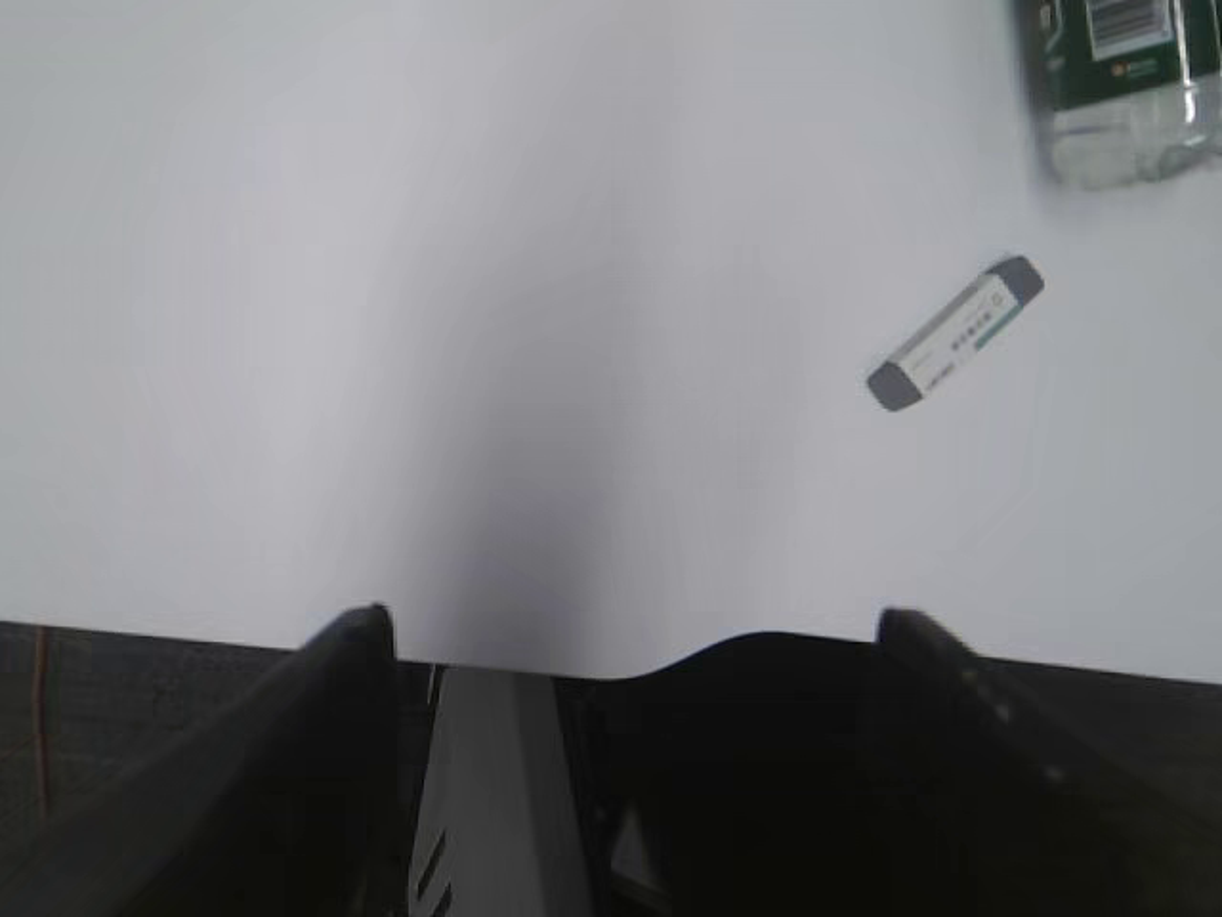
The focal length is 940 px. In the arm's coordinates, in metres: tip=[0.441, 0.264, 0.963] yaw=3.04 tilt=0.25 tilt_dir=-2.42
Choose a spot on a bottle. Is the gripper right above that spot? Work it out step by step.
Bottle: pixel (1131, 65)
Going straight down, the gripper lands at: (521, 423)
Error right in the picture ≈ 0.171 m
Error up in the picture ≈ 0.109 m
Picture right, in the arm's axes = (cos(yaw), sin(yaw)) = (cos(3.04), sin(3.04)) = (-0.995, 0.101)
Picture up, in the arm's axes = (-sin(yaw), cos(yaw)) = (-0.101, -0.995)
Move = error right × picture right + error up × picture up = 0.171 × (-0.995, 0.101) + 0.109 × (-0.101, -0.995) = (-0.181, -0.091) m
Goal = tip + move = (0.441, 0.264) + (-0.181, -0.091) = (0.260, 0.173) m
Length of the move = √((-0.181)² + (-0.091)²) = 0.203 m
Lined up (within 0.02 m)? 0.203 ≥ 0.02, so no
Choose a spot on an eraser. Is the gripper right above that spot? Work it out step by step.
Eraser: pixel (990, 304)
Going straight down, the gripper lands at: (521, 423)
Error right in the picture ≈ 0.156 m
Error up in the picture ≈ 0.039 m
Picture right, in the arm's axes = (cos(yaw), sin(yaw)) = (cos(3.04), sin(3.04)) = (-0.995, 0.101)
Picture up, in the arm's axes = (-sin(yaw), cos(yaw)) = (-0.101, -0.995)
Move = error right × picture right + error up × picture up = 0.156 × (-0.995, 0.101) + 0.039 × (-0.101, -0.995) = (-0.159, -0.023) m
Goal = tip + move = (0.441, 0.264) + (-0.159, -0.023) = (0.282, 0.241) m
Length of the move = √((-0.159)² + (-0.023)²) = 0.161 m
Lined up (within 0.02 m)? 0.161 ≥ 0.02, so no
